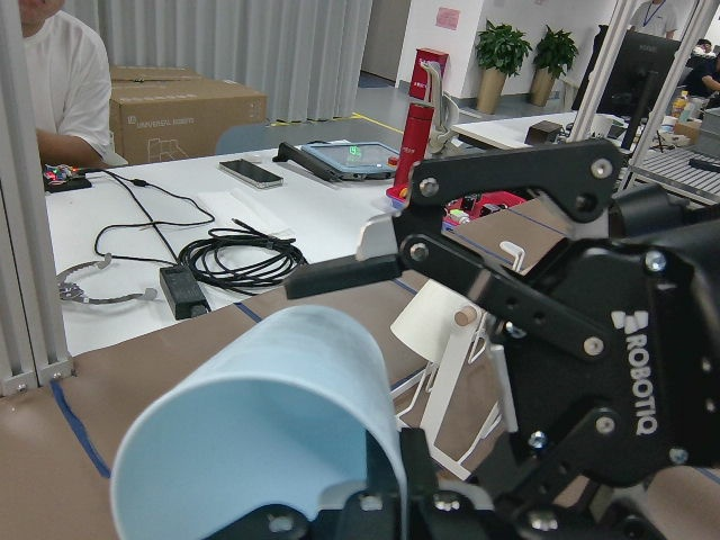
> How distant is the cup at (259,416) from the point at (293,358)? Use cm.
6.4
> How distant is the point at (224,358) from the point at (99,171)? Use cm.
118.2
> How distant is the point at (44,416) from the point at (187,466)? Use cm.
41.7
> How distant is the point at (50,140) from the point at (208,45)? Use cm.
257.6
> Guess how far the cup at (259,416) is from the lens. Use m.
0.190
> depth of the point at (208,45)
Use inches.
139.6
